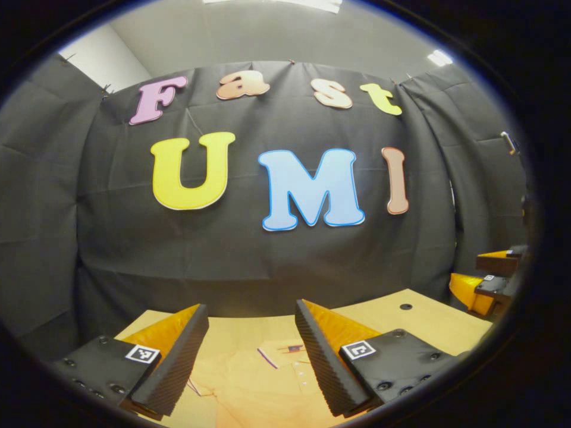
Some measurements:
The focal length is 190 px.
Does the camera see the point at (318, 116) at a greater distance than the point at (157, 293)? Yes.
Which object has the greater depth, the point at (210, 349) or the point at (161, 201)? The point at (161, 201).
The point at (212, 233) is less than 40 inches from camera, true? Yes.
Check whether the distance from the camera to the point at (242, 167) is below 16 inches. No.
